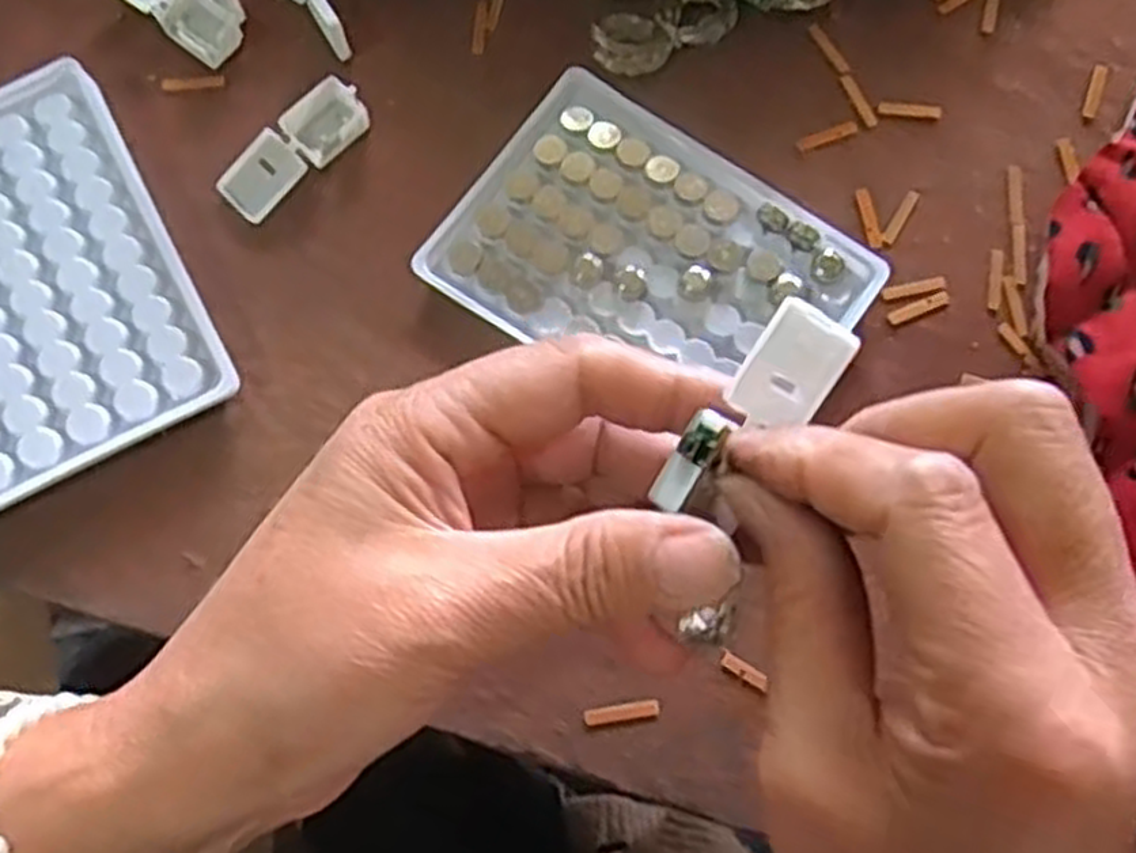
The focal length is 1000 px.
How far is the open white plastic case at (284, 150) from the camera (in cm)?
33.8
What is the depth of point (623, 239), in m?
0.325
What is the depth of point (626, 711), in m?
0.295
